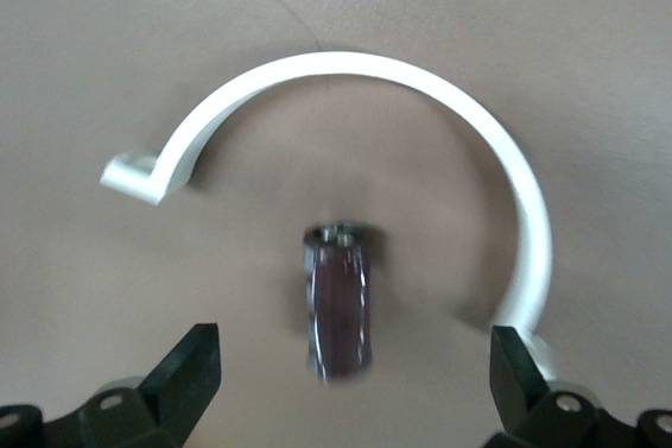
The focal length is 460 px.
Query: How much should the hand move up or down, in its own frame, to line up with the dark brown capacitor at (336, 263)?
Result: 26 mm up.
Query: Could you tell me how far to the left or right the dark brown capacitor is from the fingers?
Result: 8 mm to the left.
Query: Depth reading at the dark brown capacitor?
Result: About 182 mm.
